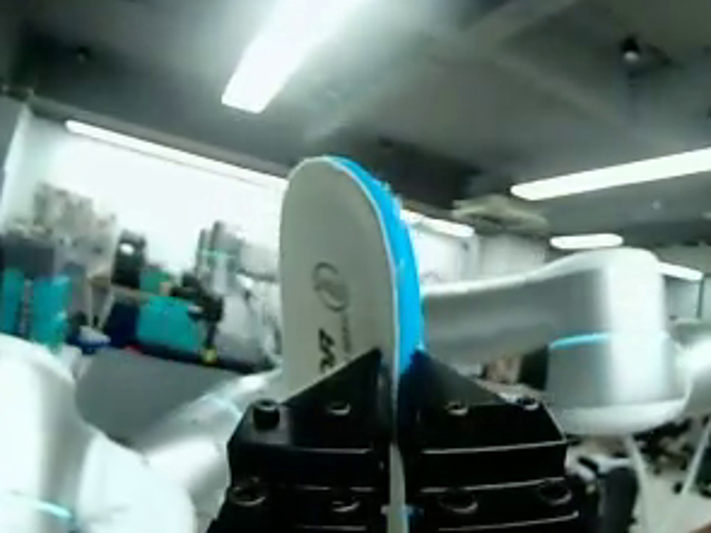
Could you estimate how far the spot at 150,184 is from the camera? about 520.8 centimeters
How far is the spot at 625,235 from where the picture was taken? about 517.9 centimeters
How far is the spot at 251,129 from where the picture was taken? about 504.1 centimeters
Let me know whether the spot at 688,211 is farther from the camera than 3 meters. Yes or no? yes
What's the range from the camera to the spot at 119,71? about 456.0 centimeters
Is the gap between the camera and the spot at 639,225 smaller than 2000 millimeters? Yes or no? no
